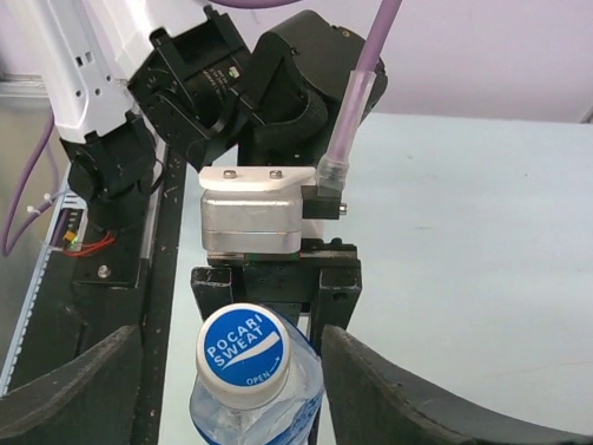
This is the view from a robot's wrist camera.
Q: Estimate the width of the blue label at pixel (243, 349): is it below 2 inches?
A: yes
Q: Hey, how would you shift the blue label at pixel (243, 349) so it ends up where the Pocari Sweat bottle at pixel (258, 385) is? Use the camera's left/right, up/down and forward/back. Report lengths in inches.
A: right: 0.2 inches, then down: 0.4 inches, then back: 0.1 inches
